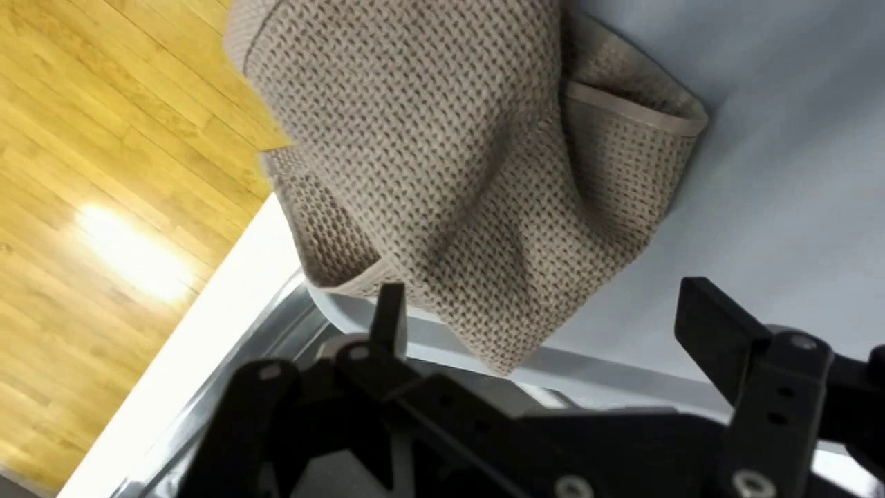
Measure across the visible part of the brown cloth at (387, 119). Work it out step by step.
Real span ≈ 21.1 cm
Opposite edges: (226, 43), (647, 243)
Span in the image = √((647 − 226)² + (243 − 43)²) = 466 px
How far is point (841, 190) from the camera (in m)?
0.249
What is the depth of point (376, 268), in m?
0.222
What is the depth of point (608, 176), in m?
0.239
